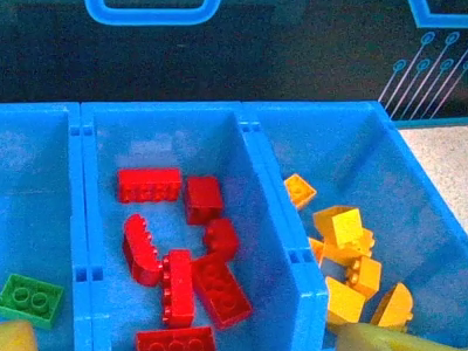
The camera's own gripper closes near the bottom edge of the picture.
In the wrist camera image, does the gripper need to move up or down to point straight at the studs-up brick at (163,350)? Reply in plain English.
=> Down.
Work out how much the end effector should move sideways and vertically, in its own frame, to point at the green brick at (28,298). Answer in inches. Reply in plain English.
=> To center the green brick at (28,298) on the tool axis, the gripper moves 5.1 inches to the left and 7.3 inches down.
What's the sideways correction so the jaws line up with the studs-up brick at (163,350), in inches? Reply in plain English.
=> 0.6 inches to the left to line up with the studs-up brick at (163,350).
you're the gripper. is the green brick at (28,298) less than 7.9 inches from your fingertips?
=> no
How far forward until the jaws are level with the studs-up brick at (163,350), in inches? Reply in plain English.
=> Still 7.6 inches.
